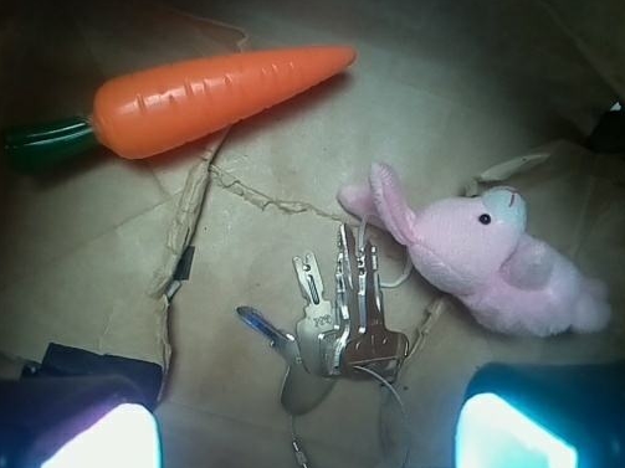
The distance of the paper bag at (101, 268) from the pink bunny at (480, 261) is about 6 inches.
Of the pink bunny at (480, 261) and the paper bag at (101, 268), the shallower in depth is the pink bunny.
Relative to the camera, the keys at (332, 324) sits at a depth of 7 inches.
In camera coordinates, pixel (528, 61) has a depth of 7 inches.
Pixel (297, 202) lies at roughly 7 inches from the camera.
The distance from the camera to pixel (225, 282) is 6 inches.
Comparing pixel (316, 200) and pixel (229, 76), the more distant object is pixel (316, 200).
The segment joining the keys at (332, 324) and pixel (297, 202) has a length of 2 inches.
